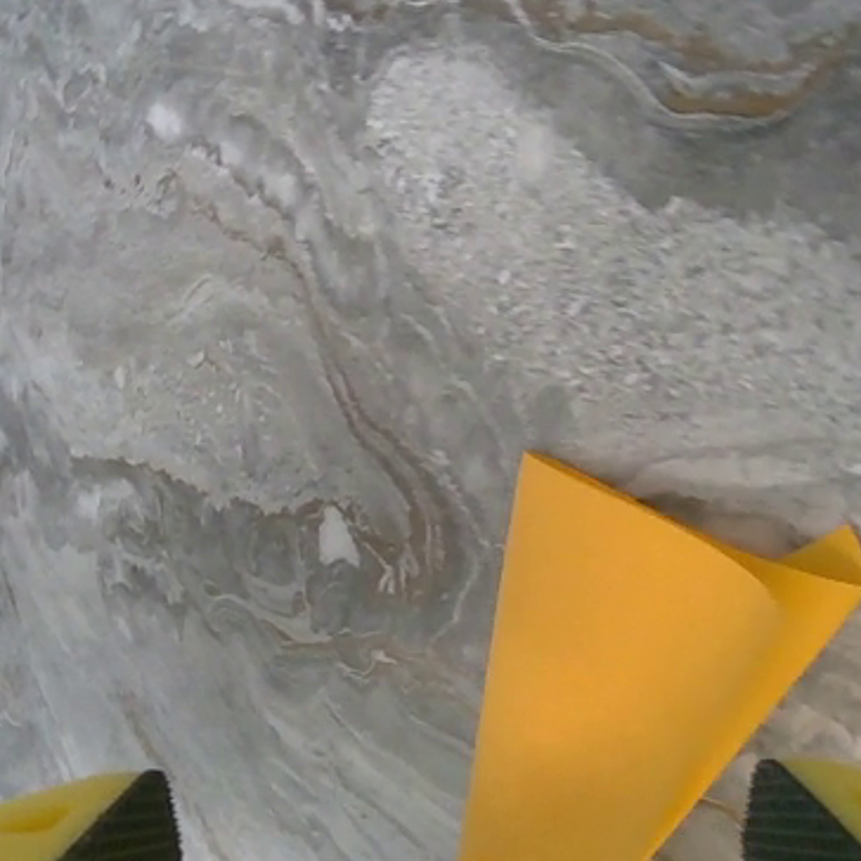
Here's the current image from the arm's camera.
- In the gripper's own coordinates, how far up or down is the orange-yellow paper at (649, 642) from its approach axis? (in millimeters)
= down 33
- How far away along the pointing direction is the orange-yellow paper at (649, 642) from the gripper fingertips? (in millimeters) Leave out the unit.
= 73
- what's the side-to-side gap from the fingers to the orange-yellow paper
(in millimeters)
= right 37
